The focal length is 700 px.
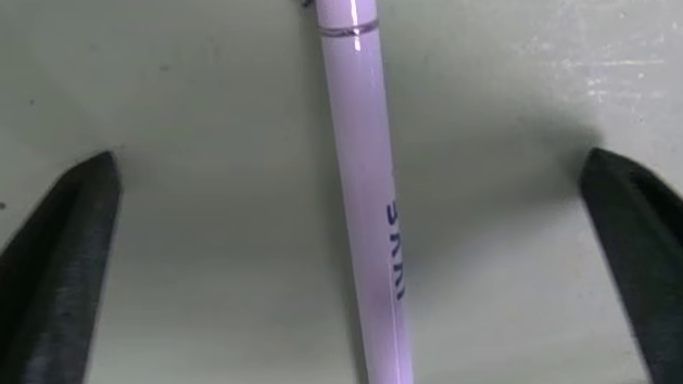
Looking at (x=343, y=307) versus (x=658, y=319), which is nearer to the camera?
(x=658, y=319)

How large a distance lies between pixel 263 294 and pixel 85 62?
5.1 centimetres

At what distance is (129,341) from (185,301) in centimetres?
1.4

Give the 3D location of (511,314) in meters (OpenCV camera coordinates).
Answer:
(0.031, 0.023, 0.132)

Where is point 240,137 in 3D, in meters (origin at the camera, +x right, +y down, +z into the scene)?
(-0.016, -0.009, 0.111)

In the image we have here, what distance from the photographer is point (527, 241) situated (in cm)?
12.5

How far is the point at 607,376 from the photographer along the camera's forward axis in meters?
0.141

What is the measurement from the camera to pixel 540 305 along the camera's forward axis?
0.131 m

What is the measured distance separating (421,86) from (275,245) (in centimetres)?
3.7

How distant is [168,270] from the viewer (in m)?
0.122

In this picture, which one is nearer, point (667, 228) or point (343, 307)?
point (667, 228)

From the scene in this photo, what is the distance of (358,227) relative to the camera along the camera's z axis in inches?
4.63

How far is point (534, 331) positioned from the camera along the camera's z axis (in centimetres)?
13.5

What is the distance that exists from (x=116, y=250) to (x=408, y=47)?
0.197 feet

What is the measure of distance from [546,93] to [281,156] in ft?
0.140

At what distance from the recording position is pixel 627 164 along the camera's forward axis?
113 mm

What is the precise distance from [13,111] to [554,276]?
0.316 feet

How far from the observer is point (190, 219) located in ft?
0.386

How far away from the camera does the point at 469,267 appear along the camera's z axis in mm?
126

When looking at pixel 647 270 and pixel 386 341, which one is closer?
pixel 647 270

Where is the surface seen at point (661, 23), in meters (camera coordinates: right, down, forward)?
(0.048, -0.025, 0.108)
